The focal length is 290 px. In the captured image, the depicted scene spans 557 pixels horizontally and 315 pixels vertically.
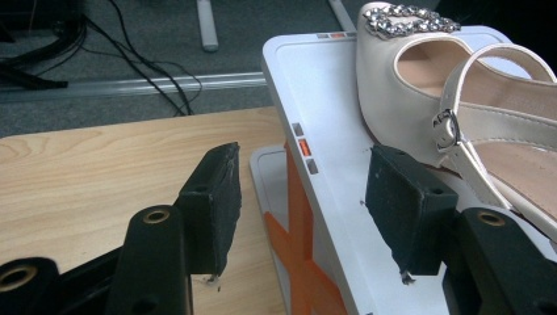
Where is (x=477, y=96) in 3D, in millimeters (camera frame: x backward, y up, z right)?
(-171, 37, 120)

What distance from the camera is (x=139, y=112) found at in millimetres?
1111

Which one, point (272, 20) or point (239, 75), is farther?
point (272, 20)

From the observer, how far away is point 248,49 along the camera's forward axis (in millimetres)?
1386

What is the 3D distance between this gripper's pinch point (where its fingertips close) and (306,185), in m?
0.049

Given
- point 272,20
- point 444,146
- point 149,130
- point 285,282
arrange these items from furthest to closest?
point 272,20 → point 149,130 → point 285,282 → point 444,146

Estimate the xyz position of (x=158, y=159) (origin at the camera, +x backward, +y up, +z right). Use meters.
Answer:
(-0.340, -0.002, -0.144)

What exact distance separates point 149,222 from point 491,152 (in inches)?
5.82

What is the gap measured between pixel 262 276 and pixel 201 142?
0.579 feet

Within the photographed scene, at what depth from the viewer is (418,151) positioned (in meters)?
0.149

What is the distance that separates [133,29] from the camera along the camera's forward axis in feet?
4.411

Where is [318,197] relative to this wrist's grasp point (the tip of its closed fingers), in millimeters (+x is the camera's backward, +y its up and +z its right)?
(-40, -14, 12)

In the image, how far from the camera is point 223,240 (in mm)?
82

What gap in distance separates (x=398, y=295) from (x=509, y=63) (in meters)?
0.241

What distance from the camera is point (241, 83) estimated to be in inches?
49.22

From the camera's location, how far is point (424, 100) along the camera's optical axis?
0.141 metres

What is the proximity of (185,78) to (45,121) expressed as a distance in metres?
0.535

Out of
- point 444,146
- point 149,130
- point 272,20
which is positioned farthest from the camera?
point 272,20

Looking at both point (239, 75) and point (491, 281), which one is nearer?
point (491, 281)

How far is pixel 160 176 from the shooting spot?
330 mm

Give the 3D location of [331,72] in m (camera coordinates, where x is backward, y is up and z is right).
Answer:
(-0.209, 0.063, 0.039)

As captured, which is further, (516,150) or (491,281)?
(516,150)

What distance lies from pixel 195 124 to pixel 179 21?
50.73 inches

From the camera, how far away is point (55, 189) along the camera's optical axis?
30.5 cm

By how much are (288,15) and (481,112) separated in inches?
65.08

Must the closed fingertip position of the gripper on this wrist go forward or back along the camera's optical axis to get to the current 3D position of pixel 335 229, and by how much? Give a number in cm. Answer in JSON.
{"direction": "forward", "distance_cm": 3.3}

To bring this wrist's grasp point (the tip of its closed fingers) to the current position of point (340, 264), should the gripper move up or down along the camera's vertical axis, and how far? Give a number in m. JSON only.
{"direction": "down", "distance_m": 0.044}
